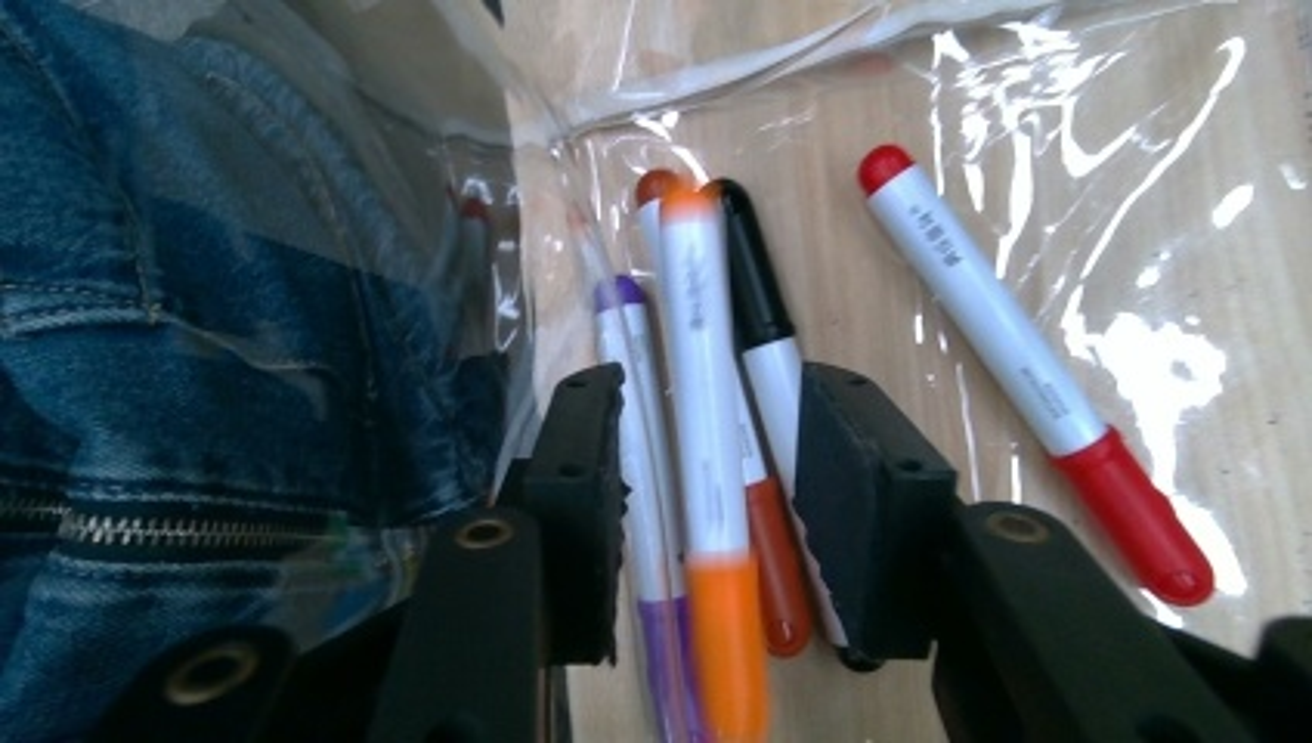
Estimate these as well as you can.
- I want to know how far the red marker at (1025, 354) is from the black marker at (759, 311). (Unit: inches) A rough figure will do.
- approx 3 inches
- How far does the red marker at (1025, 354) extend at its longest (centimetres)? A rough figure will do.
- Probably 14 centimetres.
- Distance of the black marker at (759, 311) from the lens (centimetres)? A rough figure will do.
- Approximately 17 centimetres.
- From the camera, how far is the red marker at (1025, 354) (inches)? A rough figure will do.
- Roughly 7 inches.
